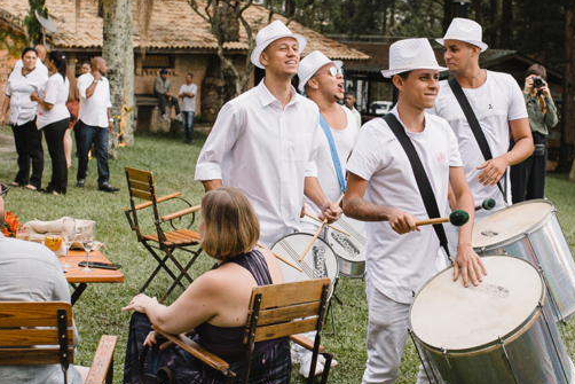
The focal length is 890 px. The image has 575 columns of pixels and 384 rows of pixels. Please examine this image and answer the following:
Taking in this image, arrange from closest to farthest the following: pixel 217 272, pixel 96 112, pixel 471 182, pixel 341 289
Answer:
pixel 217 272
pixel 471 182
pixel 341 289
pixel 96 112

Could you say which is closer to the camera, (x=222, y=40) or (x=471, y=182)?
(x=471, y=182)

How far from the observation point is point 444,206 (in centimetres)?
433

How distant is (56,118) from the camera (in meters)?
12.1

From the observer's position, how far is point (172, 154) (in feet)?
67.6

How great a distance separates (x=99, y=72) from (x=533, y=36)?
21.9 m

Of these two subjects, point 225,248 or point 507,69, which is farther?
point 507,69

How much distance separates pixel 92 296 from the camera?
7.31 meters

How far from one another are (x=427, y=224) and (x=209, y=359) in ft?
3.93

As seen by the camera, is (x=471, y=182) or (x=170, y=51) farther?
(x=170, y=51)

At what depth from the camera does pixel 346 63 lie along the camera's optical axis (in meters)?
31.1

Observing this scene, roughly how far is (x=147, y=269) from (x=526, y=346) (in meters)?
5.43

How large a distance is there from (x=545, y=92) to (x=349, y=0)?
24554mm

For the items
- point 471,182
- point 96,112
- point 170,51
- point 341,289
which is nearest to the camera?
point 471,182

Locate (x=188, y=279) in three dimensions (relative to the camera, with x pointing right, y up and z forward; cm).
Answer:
(-78, -69, 715)

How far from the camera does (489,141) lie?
546cm

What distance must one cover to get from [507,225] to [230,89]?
25.5m

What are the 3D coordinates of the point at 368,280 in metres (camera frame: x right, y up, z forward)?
(0.40, -0.43, 4.36)

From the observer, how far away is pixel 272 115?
524 centimetres

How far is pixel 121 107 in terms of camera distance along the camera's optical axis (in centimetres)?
1926

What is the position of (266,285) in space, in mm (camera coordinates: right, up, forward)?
(-84, -382, 3653)

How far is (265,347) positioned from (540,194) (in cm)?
720

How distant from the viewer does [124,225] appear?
1050cm
